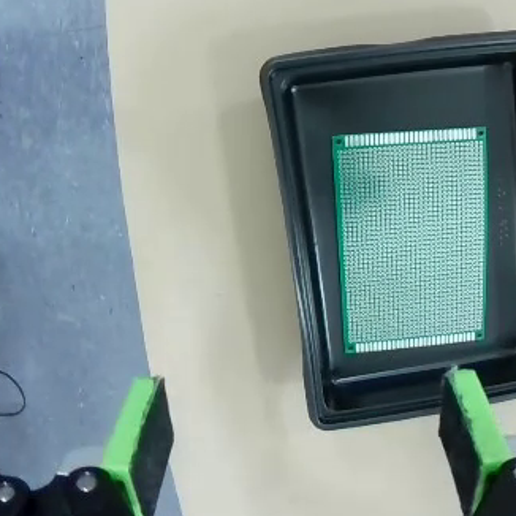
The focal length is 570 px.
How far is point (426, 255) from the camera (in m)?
0.295
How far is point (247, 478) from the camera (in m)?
0.333
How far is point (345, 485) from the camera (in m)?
0.336
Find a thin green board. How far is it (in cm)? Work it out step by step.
Pixel: (412, 189)
Edge pixels: (339, 244), (486, 236)
Span in the image = √((486 − 339)² + (244 − 236)²) = 147 px
Real span ≈ 7.9 cm
Distance from the camera = focal length × real span ÷ span in the image = 570 × 7.9 ÷ 147 = 30.6 cm
